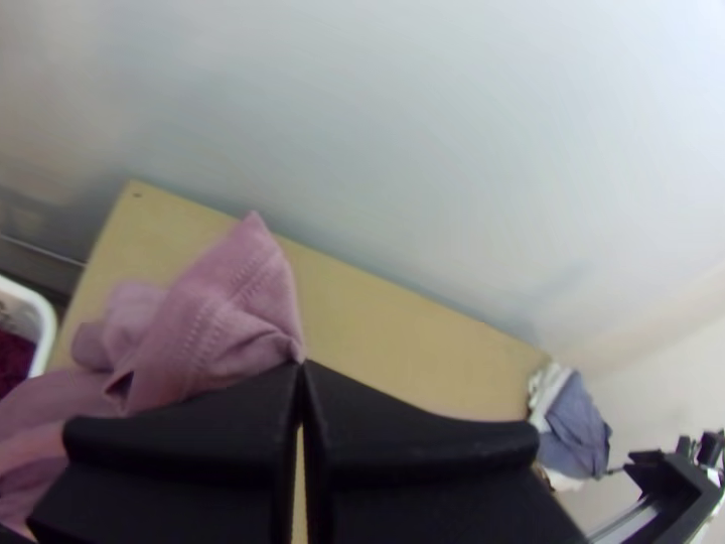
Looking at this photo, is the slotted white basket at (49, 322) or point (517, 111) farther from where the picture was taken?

The farther one is point (517, 111).

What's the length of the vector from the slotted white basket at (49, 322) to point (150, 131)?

I get 302 mm.

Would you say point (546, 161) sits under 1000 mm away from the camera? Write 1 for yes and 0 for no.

1

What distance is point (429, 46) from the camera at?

Somewhere near 338 mm.

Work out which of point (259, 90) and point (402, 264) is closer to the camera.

Point (259, 90) is the nearer one.

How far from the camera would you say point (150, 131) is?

The camera is 402 mm from point (150, 131).

